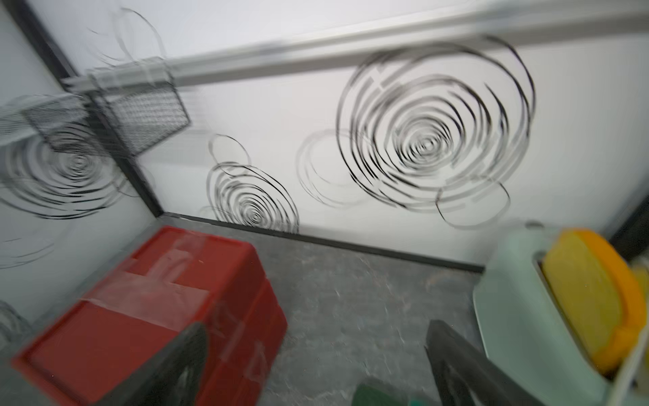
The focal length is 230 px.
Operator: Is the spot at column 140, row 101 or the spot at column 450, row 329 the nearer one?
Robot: The spot at column 450, row 329.
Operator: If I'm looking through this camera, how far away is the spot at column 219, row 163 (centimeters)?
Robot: 63.9cm.
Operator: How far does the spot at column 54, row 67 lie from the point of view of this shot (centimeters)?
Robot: 57.8cm.
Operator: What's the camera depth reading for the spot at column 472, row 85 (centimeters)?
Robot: 34.4cm.
